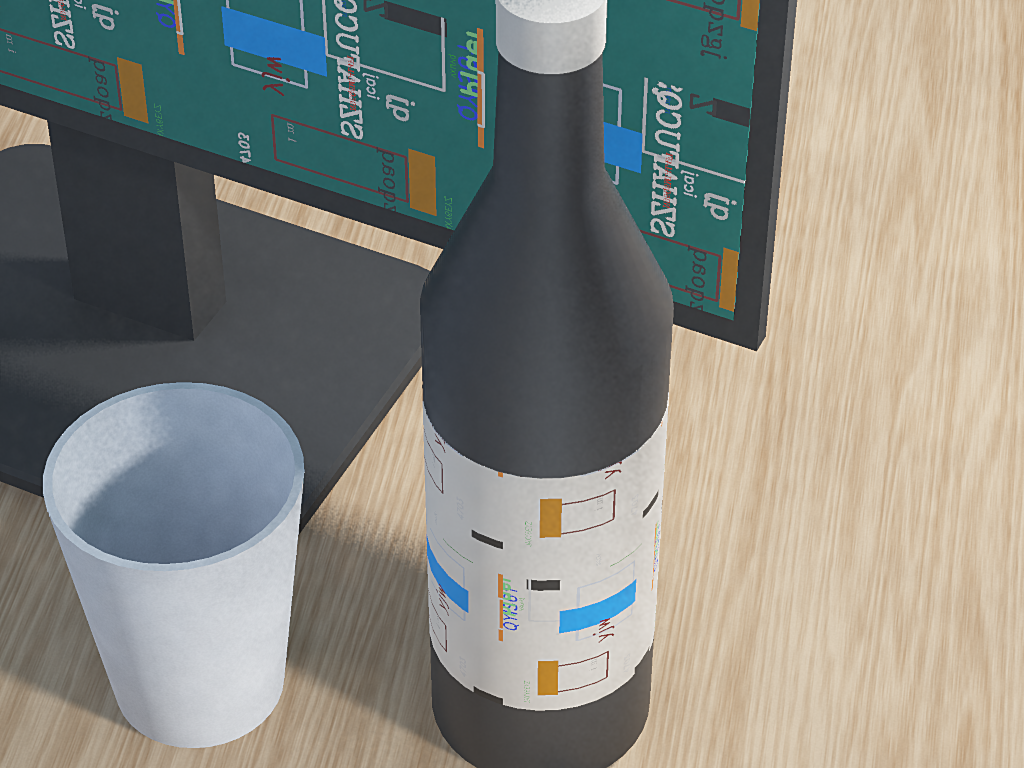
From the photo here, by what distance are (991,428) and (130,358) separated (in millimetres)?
333

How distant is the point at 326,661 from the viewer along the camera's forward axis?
3.095 ft

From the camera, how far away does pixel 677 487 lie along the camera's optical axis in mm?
1004

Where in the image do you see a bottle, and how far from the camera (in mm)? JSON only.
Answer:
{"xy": [545, 424], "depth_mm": 784}

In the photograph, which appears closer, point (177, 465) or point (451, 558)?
point (451, 558)

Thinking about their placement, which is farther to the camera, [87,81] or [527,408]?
[87,81]

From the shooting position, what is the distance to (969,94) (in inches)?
46.16

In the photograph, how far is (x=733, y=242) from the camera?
86.9cm

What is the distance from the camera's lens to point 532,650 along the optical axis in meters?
0.856

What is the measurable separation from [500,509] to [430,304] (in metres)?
0.068

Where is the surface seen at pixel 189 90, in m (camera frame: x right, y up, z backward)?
(-0.113, 0.103, -0.938)

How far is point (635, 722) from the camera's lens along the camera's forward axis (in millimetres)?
909

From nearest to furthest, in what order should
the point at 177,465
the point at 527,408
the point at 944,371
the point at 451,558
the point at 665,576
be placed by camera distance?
the point at 527,408 → the point at 451,558 → the point at 177,465 → the point at 665,576 → the point at 944,371

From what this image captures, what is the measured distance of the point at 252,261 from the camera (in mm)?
1079

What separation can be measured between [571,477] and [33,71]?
0.291 metres

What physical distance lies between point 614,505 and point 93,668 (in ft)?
0.740

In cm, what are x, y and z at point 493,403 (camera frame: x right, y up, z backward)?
(-0.5, -0.6, -78.3)

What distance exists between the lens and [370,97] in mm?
900
